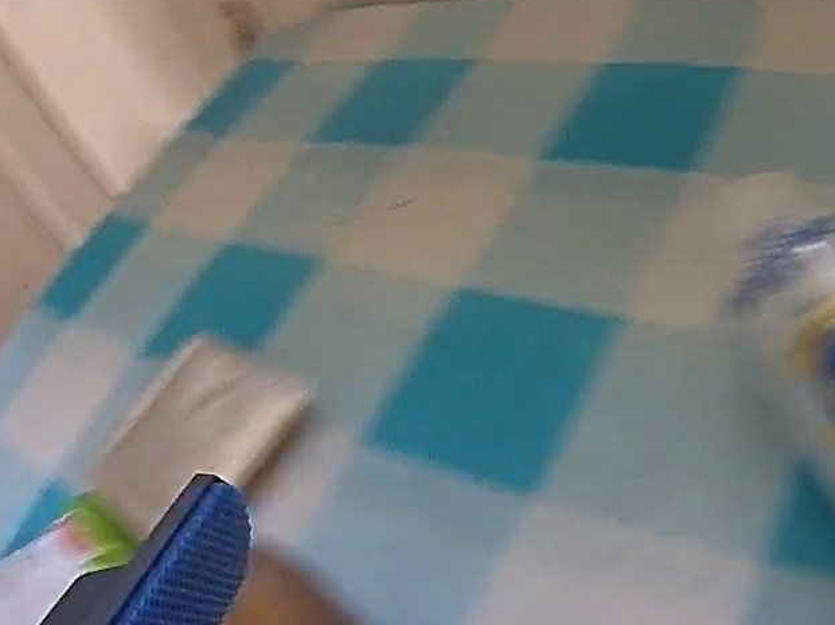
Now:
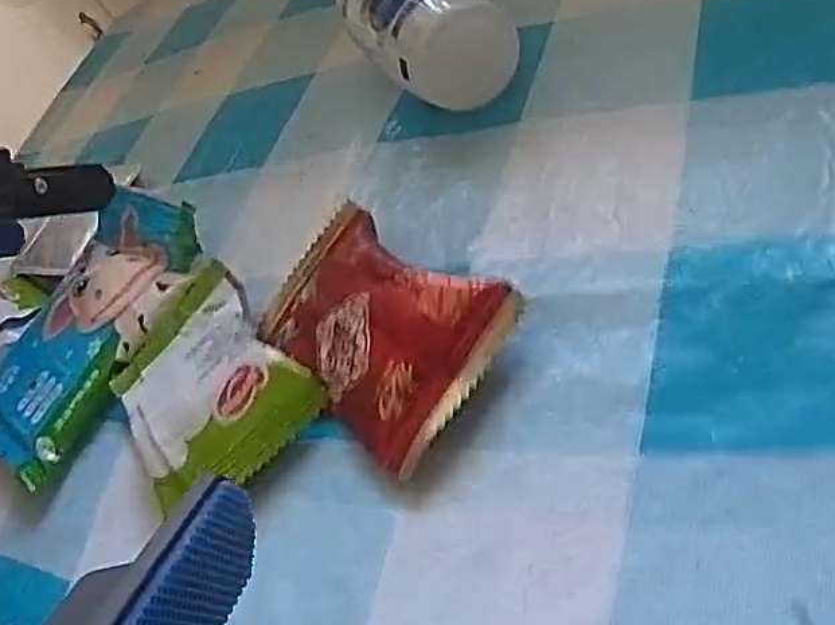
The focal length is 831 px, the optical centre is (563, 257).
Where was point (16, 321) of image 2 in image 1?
hidden
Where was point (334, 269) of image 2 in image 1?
out of view
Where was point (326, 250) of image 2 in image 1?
out of view
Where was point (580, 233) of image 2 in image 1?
out of view
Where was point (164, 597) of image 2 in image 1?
on the gripper
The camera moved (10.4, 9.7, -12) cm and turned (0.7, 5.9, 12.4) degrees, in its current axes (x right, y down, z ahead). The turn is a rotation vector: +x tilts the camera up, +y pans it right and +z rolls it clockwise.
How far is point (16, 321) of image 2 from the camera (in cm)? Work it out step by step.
Match in image 1: hidden, so can't triangulate
Estimated depth ≈ 28.6 cm
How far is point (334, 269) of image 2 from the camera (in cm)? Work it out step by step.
Match in image 1: out of view, so can't triangulate
Estimated depth ≈ 22.2 cm
